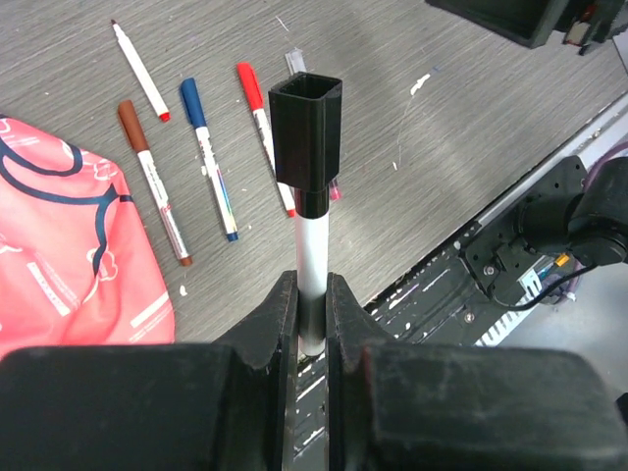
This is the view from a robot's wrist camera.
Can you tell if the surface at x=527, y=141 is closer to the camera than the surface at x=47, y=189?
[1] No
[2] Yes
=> 1
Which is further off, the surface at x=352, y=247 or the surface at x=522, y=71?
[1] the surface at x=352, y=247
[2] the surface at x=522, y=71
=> 2
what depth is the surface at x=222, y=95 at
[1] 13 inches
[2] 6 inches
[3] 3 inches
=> 1
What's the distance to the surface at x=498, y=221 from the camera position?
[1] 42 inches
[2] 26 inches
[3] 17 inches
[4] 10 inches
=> 3
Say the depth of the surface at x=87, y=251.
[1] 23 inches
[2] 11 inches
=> 2
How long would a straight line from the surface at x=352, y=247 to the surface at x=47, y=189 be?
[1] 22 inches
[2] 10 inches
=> 2
